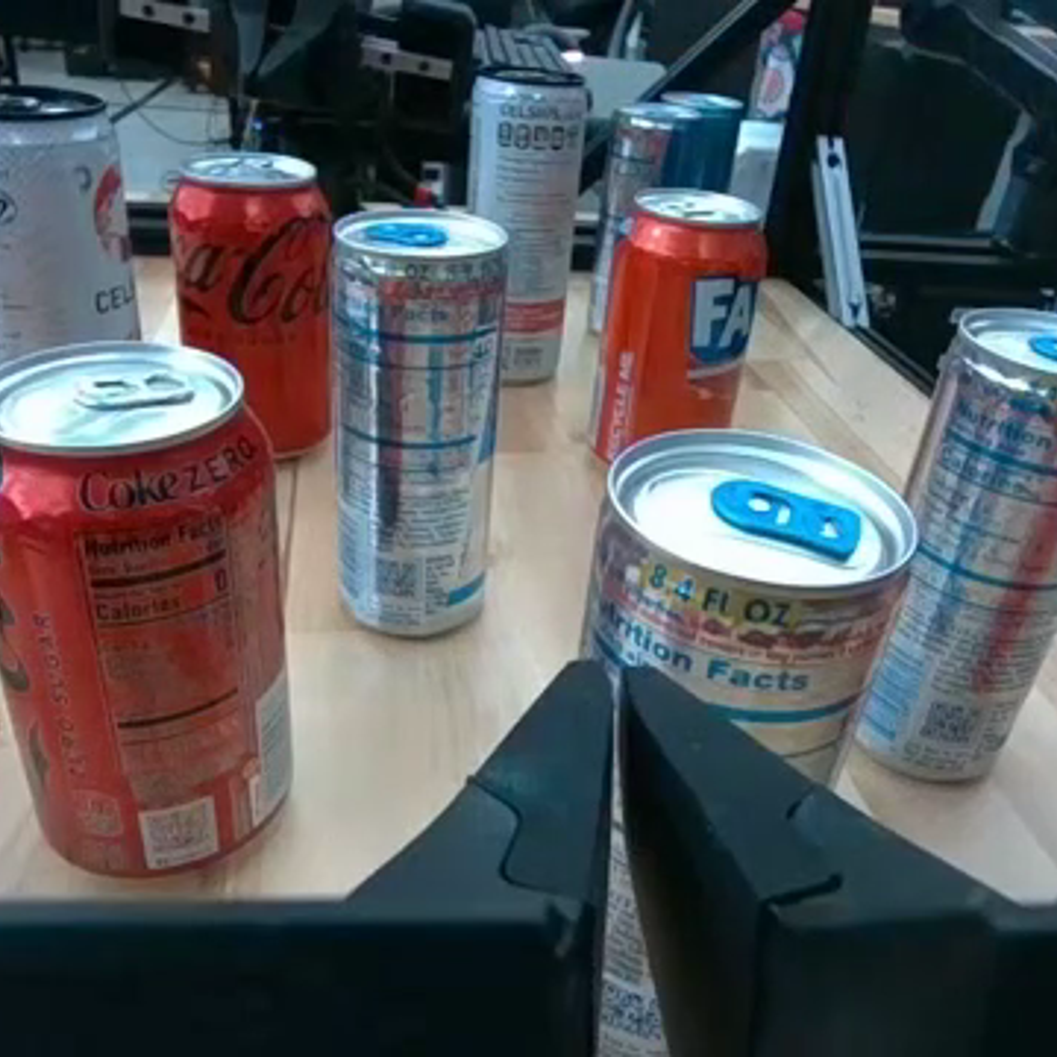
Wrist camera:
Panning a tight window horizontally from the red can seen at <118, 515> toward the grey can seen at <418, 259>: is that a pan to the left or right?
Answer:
Right
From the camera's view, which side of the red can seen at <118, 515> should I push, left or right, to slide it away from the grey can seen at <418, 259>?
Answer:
Right
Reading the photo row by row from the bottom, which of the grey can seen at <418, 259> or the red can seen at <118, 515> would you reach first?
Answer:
The red can
